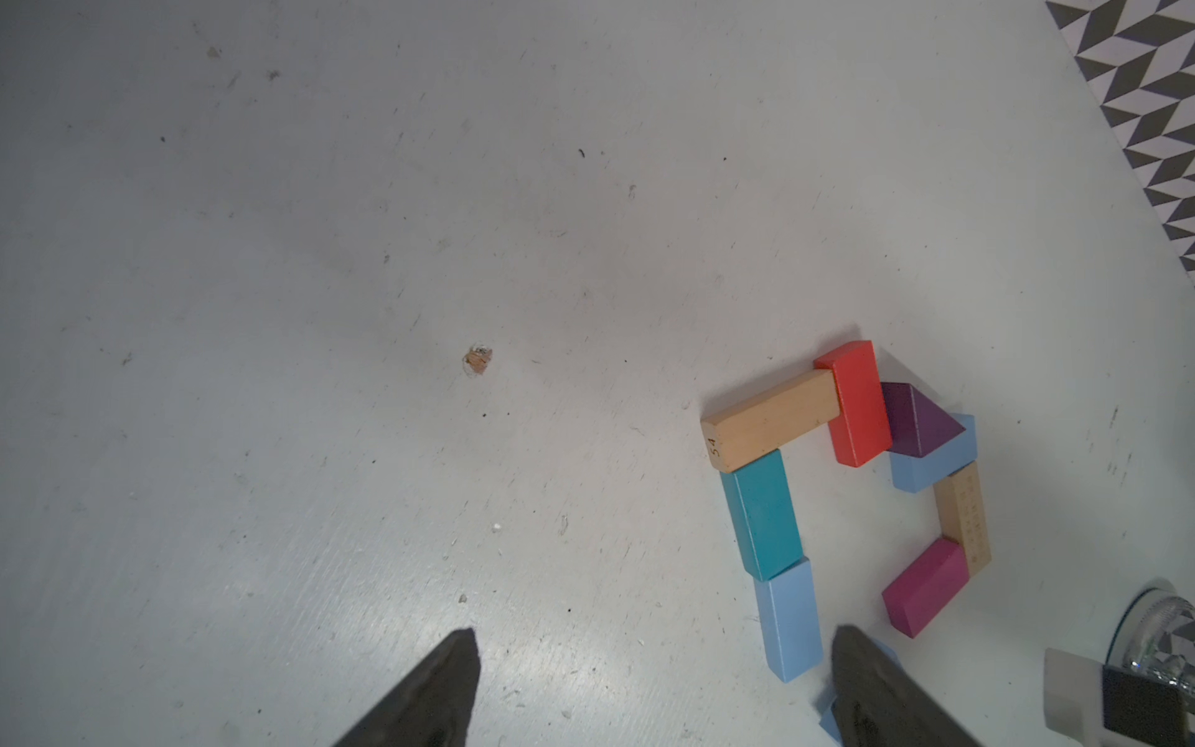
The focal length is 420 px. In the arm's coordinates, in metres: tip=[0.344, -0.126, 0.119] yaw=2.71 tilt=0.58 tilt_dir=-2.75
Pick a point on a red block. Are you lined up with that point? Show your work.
Red block: pixel (861, 434)
Going straight down, the gripper lands at: (532, 500)
Gap right in the picture ≈ 0.180 m
Gap up in the picture ≈ 0.019 m
Picture right, in the arm's axes = (cos(yaw), sin(yaw)) = (cos(2.71), sin(2.71)) = (-0.908, 0.418)
Picture up, in the arm's axes = (-sin(yaw), cos(yaw)) = (-0.418, -0.908)
Move = gap right × picture right + gap up × picture up = 0.180 × (-0.908, 0.418) + 0.019 × (-0.418, -0.908) = (-0.171, 0.058) m
Goal = tip + move = (0.344, -0.126) + (-0.171, 0.058) = (0.173, -0.068) m
Distance to move = √((-0.171)² + 0.058²) = 0.181 m
Lined up (within 0.02 m)? 0.181 ≥ 0.02, so no
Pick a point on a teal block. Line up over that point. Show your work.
Teal block: pixel (757, 483)
Going straight down, the gripper lands at: (532, 500)
Gap right in the picture ≈ 0.110 m
Gap up in the picture ≈ 0.000 m
Picture right, in the arm's axes = (cos(yaw), sin(yaw)) = (cos(2.71), sin(2.71)) = (-0.908, 0.418)
Picture up, in the arm's axes = (-sin(yaw), cos(yaw)) = (-0.418, -0.908)
Move = gap right × picture right + gap up × picture up = 0.110 × (-0.908, 0.418) + 0.000 × (-0.418, -0.908) = (-0.100, 0.046) m
Goal = tip + move = (0.344, -0.126) + (-0.100, 0.046) = (0.244, -0.080) m
Distance to move = √((-0.100)² + 0.046²) = 0.110 m
Lined up already (within 0.02 m)? 0.110 ≥ 0.02, so no
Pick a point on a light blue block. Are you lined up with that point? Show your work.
Light blue block: pixel (915, 473)
Going straight down, the gripper lands at: (532, 500)
Gap right in the picture ≈ 0.231 m
Gap up in the picture ≈ -0.006 m, ignoring height (the point only appears above the landing spot because of the viewpoint)
Picture right, in the arm's axes = (cos(yaw), sin(yaw)) = (cos(2.71), sin(2.71)) = (-0.908, 0.418)
Picture up, in the arm's axes = (-sin(yaw), cos(yaw)) = (-0.418, -0.908)
Move = gap right × picture right + gap up × picture up = 0.231 × (-0.908, 0.418) + (-0.006) × (-0.418, -0.908) = (-0.207, 0.102) m
Goal = tip + move = (0.344, -0.126) + (-0.207, 0.102) = (0.137, -0.024) m
Distance to move = √((-0.207)² + 0.102²) = 0.231 m
Lined up (within 0.02 m)? 0.231 ≥ 0.02, so no
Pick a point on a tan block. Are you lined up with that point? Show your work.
Tan block: pixel (782, 413)
Going straight down, the gripper lands at: (532, 500)
Gap right in the picture ≈ 0.125 m
Gap up in the picture ≈ 0.033 m
Picture right, in the arm's axes = (cos(yaw), sin(yaw)) = (cos(2.71), sin(2.71)) = (-0.908, 0.418)
Picture up, in the arm's axes = (-sin(yaw), cos(yaw)) = (-0.418, -0.908)
Move = gap right × picture right + gap up × picture up = 0.125 × (-0.908, 0.418) + 0.033 × (-0.418, -0.908) = (-0.127, 0.022) m
Goal = tip + move = (0.344, -0.126) + (-0.127, 0.022) = (0.217, -0.104) m
Distance to move = √((-0.127)² + 0.022²) = 0.129 m
Lined up (within 0.02 m)? 0.129 ≥ 0.02, so no
